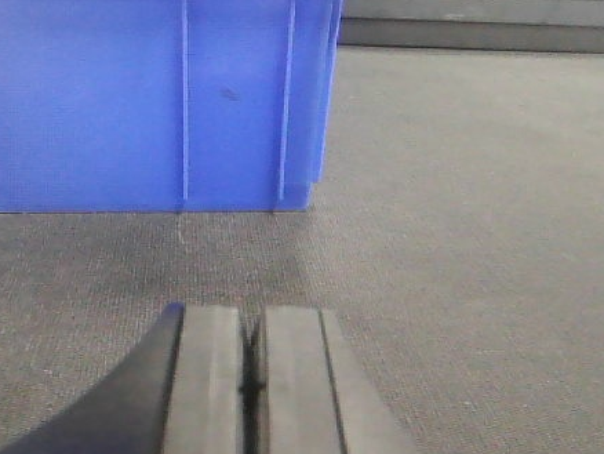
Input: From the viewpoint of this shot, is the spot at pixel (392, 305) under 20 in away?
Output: Yes
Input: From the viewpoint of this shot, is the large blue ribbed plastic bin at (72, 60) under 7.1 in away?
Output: No
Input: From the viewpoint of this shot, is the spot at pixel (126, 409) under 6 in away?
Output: Yes
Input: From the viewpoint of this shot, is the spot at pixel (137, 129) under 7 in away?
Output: No
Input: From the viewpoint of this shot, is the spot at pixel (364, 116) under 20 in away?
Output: No
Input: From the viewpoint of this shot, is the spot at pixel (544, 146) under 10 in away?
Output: No
